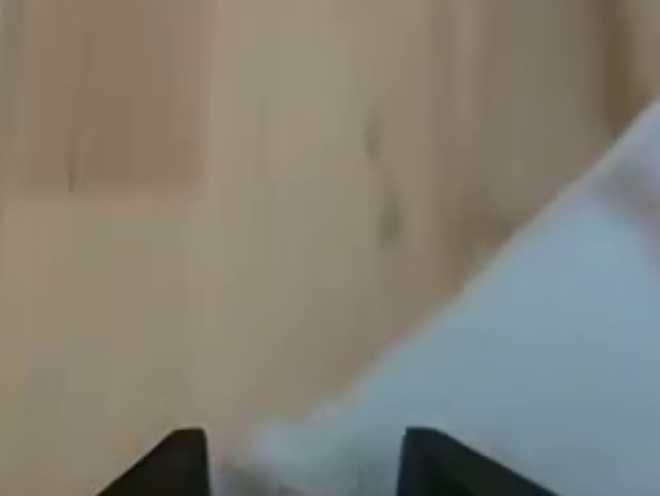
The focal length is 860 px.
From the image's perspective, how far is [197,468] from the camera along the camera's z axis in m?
0.091

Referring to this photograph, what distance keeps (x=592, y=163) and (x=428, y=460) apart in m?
0.085

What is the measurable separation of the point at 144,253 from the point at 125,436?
0.036 m

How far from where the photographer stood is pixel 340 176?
16.7 centimetres

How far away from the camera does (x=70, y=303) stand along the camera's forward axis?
163mm

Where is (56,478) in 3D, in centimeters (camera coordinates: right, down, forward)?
(-5.1, 4.3, 15.2)

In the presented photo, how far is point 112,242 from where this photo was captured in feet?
0.548

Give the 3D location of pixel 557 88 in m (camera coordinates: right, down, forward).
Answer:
(0.041, -0.029, 0.169)

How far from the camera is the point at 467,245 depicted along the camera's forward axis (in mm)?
161

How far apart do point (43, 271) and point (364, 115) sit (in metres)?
0.070

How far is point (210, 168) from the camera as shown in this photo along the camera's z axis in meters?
0.171

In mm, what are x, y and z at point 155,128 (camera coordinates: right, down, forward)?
(-36, -24, 175)

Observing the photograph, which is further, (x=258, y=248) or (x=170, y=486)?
(x=258, y=248)

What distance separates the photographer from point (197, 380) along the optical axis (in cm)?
15.6

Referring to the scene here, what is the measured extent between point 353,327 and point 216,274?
28 mm

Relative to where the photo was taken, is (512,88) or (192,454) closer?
(192,454)

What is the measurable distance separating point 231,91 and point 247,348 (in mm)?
54

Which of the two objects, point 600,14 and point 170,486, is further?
point 600,14

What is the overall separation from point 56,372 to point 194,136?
2.14 inches

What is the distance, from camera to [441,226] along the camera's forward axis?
0.162 metres

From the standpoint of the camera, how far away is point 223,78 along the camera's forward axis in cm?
17.7
